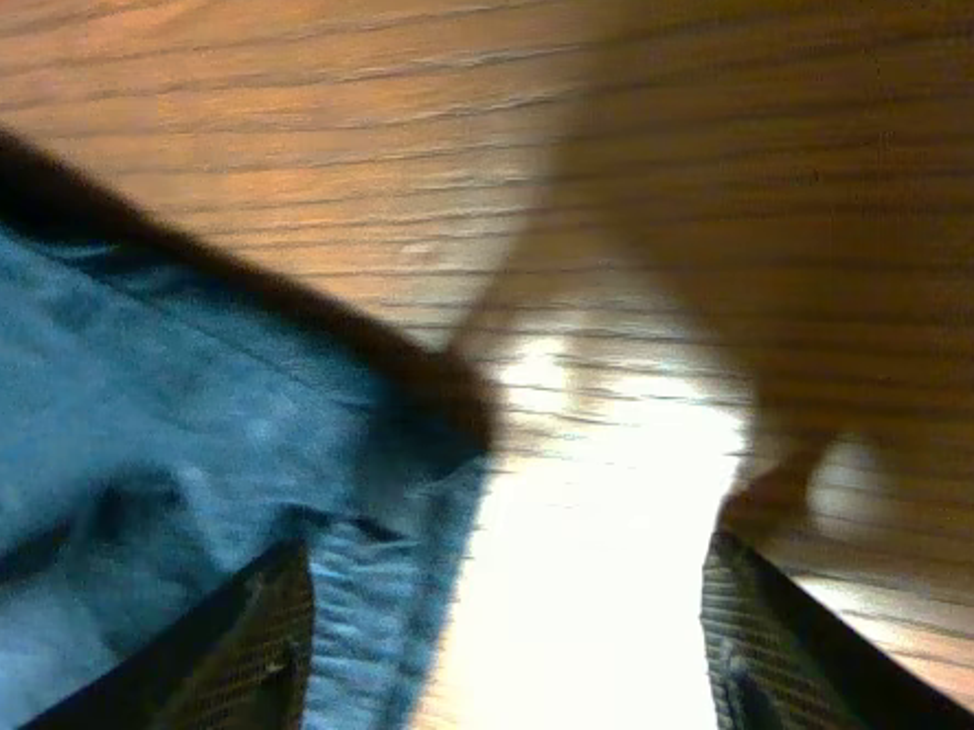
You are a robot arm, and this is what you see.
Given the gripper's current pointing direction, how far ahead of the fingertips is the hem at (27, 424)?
around 4.7 cm
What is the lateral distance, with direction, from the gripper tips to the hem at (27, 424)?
9.4 cm left
